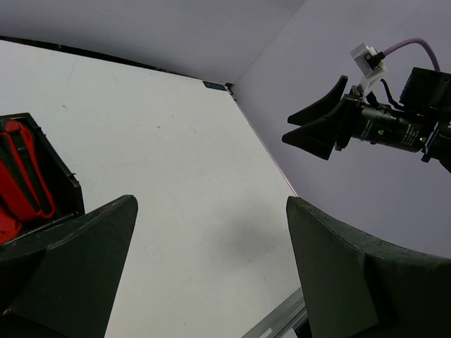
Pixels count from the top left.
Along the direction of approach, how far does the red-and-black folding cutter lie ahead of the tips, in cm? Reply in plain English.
The gripper's remaining advance to be level with the red-and-black folding cutter is 11.8 centimeters.
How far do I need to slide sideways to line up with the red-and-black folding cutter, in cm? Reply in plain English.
With respect to the gripper tips, the lateral displacement of the red-and-black folding cutter is 25.0 centimeters left.
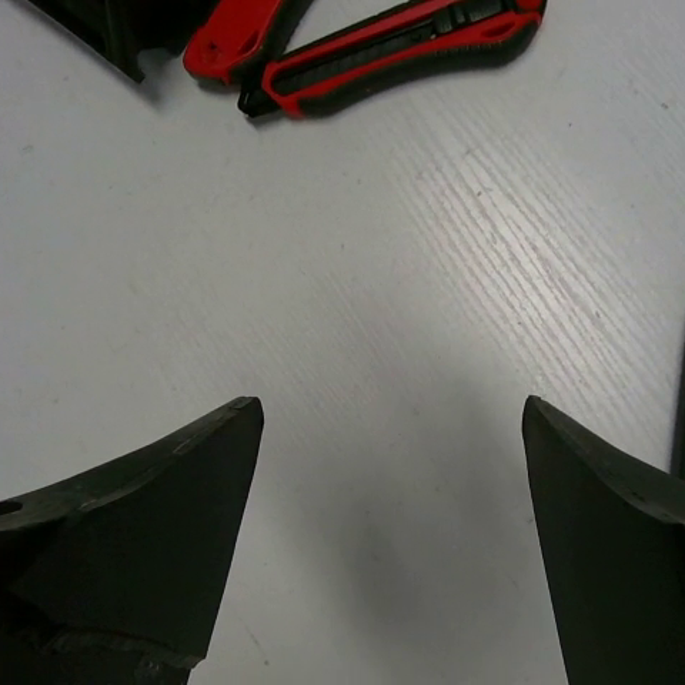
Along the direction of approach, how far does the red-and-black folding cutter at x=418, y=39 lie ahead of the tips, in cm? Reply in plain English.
The gripper's remaining advance to be level with the red-and-black folding cutter at x=418, y=39 is 20.4 centimeters.
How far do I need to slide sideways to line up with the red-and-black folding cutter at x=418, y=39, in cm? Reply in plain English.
With respect to the gripper tips, the lateral displacement of the red-and-black folding cutter at x=418, y=39 is 0.7 centimeters right.
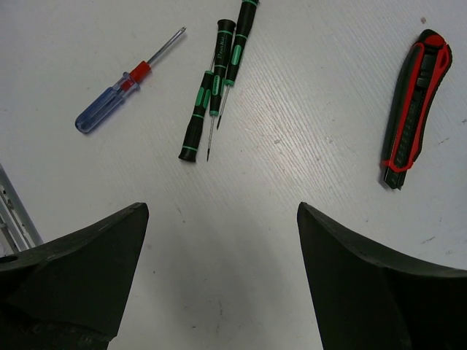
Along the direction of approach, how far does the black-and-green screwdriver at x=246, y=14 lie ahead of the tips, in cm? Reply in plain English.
The gripper's remaining advance to be level with the black-and-green screwdriver at x=246, y=14 is 23.6 centimeters.
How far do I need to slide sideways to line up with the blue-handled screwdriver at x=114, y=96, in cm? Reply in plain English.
With respect to the gripper tips, the lateral displacement of the blue-handled screwdriver at x=114, y=96 is 12.2 centimeters left.
